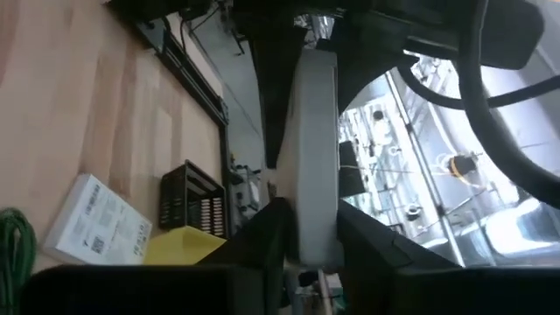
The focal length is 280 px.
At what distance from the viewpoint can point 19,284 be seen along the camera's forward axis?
0.219 meters

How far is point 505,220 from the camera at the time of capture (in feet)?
9.764

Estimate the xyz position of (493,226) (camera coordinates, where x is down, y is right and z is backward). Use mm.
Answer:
(743, 2337, -3096)

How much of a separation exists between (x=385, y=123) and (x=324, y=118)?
4.402 metres

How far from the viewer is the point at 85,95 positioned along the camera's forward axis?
341 mm

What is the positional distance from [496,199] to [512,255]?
1.990 ft

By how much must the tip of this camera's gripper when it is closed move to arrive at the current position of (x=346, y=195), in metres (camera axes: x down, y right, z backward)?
(0.389, 0.712, -3.033)

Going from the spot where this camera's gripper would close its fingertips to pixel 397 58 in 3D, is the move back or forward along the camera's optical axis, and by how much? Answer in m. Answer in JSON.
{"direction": "forward", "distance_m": 0.020}

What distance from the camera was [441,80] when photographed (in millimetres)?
3662

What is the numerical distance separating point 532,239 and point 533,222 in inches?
6.30

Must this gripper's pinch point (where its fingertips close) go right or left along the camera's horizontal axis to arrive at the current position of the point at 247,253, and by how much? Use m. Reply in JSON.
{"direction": "left", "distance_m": 0.018}

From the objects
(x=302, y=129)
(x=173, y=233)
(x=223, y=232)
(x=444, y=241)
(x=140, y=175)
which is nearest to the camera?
(x=302, y=129)

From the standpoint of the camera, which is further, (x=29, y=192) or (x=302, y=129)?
(x=29, y=192)

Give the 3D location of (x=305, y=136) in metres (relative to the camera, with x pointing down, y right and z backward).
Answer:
(-0.008, 0.009, -0.103)

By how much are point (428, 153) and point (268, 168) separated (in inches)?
167.19

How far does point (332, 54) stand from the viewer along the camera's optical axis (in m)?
0.115

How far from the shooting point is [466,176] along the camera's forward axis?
11.674 feet

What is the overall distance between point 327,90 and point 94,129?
1.115ft

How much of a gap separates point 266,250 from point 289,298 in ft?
9.701

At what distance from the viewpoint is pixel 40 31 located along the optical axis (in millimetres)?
300

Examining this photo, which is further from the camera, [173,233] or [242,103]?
[242,103]

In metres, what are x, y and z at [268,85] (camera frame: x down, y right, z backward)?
(-0.032, -0.006, -0.125)

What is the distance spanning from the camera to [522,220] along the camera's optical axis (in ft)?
9.143

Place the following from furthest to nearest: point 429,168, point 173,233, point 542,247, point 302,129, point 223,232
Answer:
point 429,168 → point 542,247 → point 223,232 → point 173,233 → point 302,129

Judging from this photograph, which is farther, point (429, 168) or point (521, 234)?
point (429, 168)

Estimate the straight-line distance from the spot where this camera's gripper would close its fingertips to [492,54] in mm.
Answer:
107

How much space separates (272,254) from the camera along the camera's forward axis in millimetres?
68
